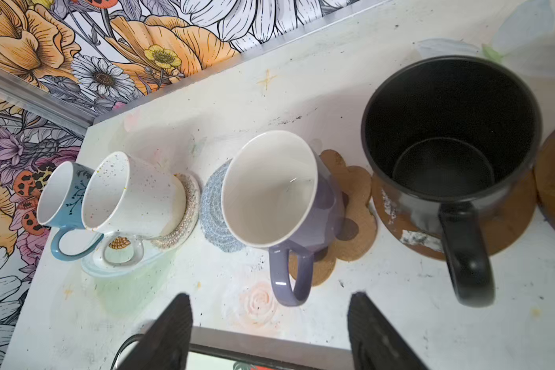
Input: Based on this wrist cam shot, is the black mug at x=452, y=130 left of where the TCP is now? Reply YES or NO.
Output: NO
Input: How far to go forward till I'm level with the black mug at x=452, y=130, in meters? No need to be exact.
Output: About 0.13 m, forward only.
